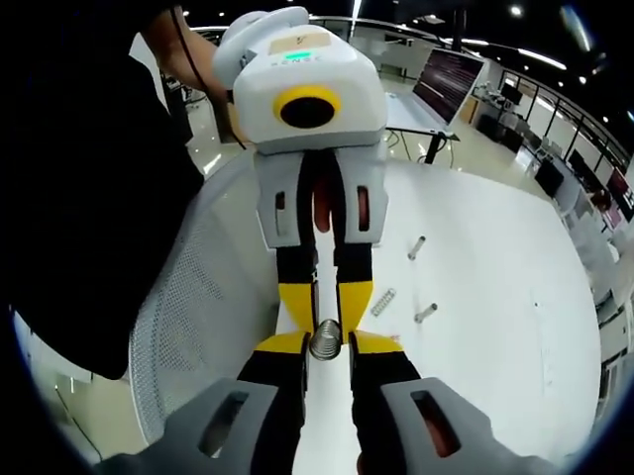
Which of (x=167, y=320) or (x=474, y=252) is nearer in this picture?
(x=167, y=320)

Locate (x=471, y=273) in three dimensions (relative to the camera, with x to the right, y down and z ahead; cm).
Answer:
(29.7, 6.5, 34.7)

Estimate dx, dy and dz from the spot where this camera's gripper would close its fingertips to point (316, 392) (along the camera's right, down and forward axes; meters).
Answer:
(-0.015, 0.144, 0.107)

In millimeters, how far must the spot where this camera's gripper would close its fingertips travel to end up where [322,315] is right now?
185

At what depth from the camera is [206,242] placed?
0.26 metres

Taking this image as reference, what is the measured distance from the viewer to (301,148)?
0.366 ft

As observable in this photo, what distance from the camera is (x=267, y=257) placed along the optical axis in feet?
1.20

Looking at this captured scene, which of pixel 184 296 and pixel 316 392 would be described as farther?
pixel 316 392

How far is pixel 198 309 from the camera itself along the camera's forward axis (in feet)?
0.77

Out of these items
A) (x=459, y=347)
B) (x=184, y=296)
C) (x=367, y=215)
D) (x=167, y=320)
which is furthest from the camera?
(x=459, y=347)

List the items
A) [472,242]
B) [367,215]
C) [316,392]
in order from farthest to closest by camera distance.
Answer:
[472,242], [316,392], [367,215]

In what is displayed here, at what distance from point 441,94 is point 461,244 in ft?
1.42

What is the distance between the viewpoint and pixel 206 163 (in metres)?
1.91

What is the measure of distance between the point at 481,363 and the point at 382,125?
0.39 m

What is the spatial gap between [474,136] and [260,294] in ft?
14.79

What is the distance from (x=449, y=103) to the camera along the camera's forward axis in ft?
1.29

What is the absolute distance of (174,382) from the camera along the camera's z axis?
14.9 cm

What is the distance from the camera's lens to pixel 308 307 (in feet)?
0.41

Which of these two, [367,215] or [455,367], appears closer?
[367,215]

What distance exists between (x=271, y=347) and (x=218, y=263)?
0.23m

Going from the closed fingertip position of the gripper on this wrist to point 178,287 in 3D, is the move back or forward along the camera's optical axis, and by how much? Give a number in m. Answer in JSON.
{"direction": "forward", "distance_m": 0.078}

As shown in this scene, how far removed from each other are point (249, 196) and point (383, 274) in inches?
10.22

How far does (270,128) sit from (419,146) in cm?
264.5

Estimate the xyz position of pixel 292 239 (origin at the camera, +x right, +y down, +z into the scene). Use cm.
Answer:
(-1.9, -0.1, 12.2)

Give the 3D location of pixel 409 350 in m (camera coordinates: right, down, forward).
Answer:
(0.128, 0.165, 0.268)

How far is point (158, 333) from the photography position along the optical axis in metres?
0.15

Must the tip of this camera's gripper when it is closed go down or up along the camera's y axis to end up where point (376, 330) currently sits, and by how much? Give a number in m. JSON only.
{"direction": "down", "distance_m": 0.071}
